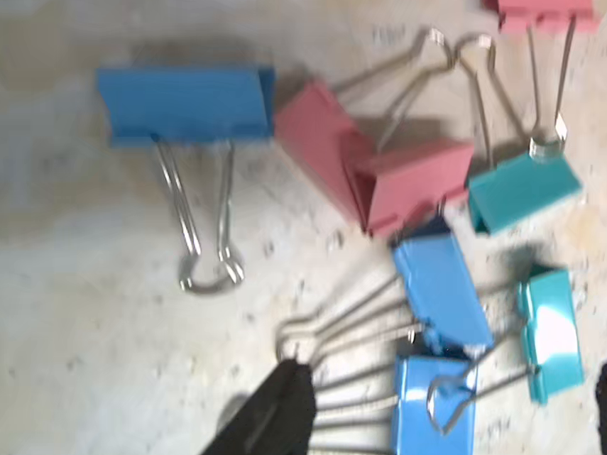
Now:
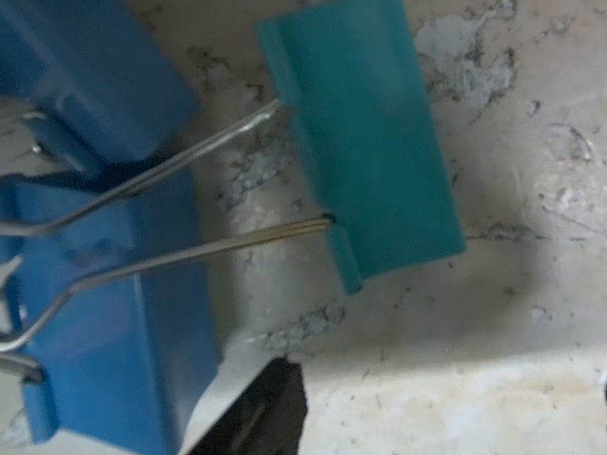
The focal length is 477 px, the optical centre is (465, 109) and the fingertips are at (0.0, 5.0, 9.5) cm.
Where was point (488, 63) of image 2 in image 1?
[577, 290]
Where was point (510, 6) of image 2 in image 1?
[586, 265]
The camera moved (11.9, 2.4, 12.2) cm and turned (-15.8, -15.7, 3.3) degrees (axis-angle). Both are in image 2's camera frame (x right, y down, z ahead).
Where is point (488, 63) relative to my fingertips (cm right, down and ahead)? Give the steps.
In image 1: (577, 290)
Lens distortion: small
Without the rotation = (577, 290) rotated by (15.8, 15.7, -3.3) degrees = (724, 151)
Parallax in x = 724 - 488 = 236 px
Pixels from centre = 724 - 465 = 259 px
Depth = (focal length · move right - pixels from centre · move ahead) / parallax = (477 · 11.9 - 259 · 12.2) / 236 = (5676.3 - 3159.8) / 236 = 2516.5 / 236 = 10.7 cm
Right of the camera = (x - centre x) · depth / focal length = (488 - 465) · 10.7 / 477 = 0.5 cm
Down from the camera = (y - centre y) · depth / focal length = (63 - 109) · 10.7 / 477 = -1.0 cm
From the fingertips = (right, down, depth) - fingertips = (0.5, -1.0, 10.7) - (0.0, 5.0, 9.5) = (0.5, -6.0, 1.2) cm
Would closing now pinch that exact spot? no
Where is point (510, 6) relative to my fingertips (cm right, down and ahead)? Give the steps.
In image 1: (586, 265)
Lens distortion: small
Without the rotation = (586, 265) rotated by (15.8, 15.7, -3.3) degrees = (735, 126)
Parallax in x = 735 - 510 = 225 px
Pixels from centre = 735 - 465 = 270 px
Depth = (focal length · move right - pixels from centre · move ahead) / parallax = (477 · 11.9 - 270 · 12.2) / 225 = (5676.3 - 3294) / 225 = 2382.3 / 225 = 10.6 cm
Right of the camera = (x - centre x) · depth / focal length = (510 - 465) · 10.6 / 477 = 1.0 cm
Down from the camera = (y - centre y) · depth / focal length = (6 - 109) · 10.6 / 477 = -2.3 cm
From the fingertips = (right, down, depth) - fingertips = (1.0, -2.3, 10.6) - (0.0, 5.0, 9.5) = (1.0, -7.3, 1.1) cm
Would closing now pinch that exact spot? no
